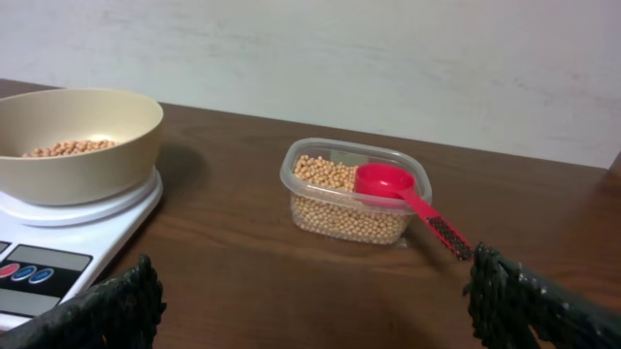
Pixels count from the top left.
- Would a 7 inches advance of the TCP along its approach vector fall short of the bowl seen at (56,115)?
- yes
- Checking alignment with the scale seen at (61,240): does the arm go left or right?
- left
- Tell me whether the scoop seen at (389,179) sits left of the fingers.
- no
- Is the bowl seen at (56,115) leftward or rightward of the gripper?
- left
- 4 inches forward along the gripper axis — would that still leave it short of the scale?
- yes
